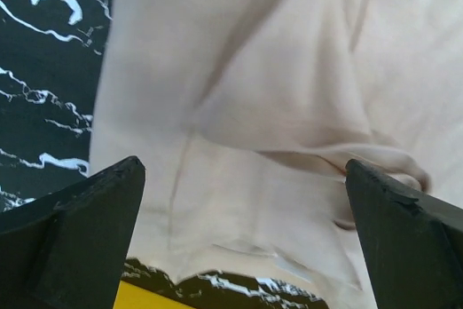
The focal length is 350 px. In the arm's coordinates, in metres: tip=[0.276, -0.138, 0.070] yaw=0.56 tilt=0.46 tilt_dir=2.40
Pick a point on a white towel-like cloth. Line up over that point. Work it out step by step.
White towel-like cloth: at (288, 42)
Spot straight below the gripper: (257, 131)
Gap right in the image ≈ 0.014 m
Gap up in the image ≈ 0.047 m
Image right, in the arm's axes = (cos(yaw), sin(yaw)) = (cos(0.56), sin(0.56)) = (0.847, 0.531)
Image up, in the arm's axes = (-sin(yaw), cos(yaw)) = (-0.531, 0.847)
Move = gap right × image right + gap up × image up = 0.014 × (0.847, 0.531) + 0.047 × (-0.531, 0.847) = (-0.013, 0.047) m
Target = tip + move = (0.276, -0.138) + (-0.013, 0.047) = (0.263, -0.091) m
Length of the move = √((-0.013)² + 0.047²) = 0.049 m
Lined up to begin with (within 0.02 m)? 0.049 ≥ 0.02, so no
